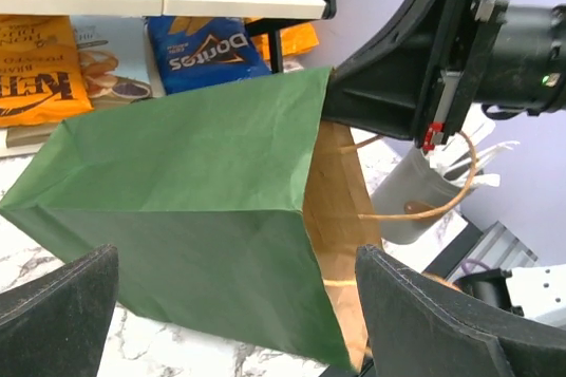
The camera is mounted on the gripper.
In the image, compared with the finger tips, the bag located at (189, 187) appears higher.
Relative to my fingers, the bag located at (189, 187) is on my left.
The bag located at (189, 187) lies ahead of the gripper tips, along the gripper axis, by 3.5 in.
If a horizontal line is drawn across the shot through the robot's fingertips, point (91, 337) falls below it.
